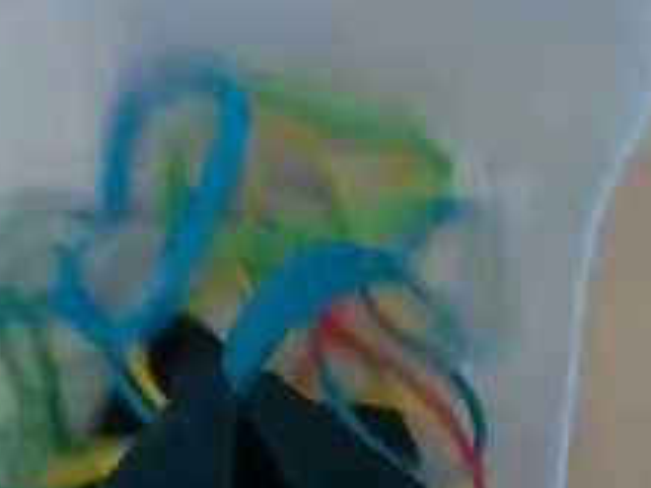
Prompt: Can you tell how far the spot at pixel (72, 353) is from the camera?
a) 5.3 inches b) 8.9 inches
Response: b) 8.9 inches

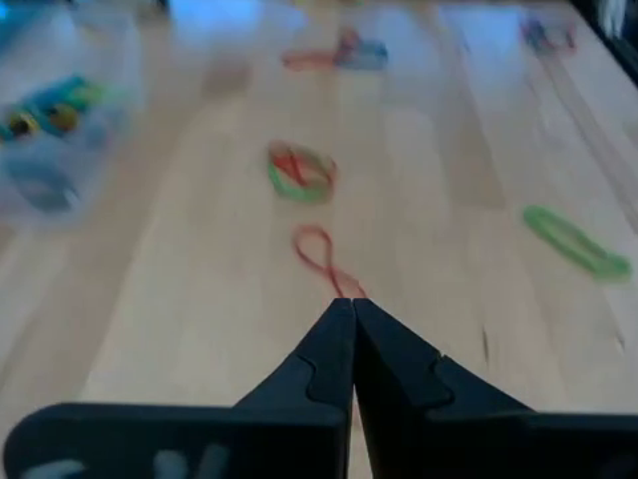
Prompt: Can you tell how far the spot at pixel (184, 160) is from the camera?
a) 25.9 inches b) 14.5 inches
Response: b) 14.5 inches

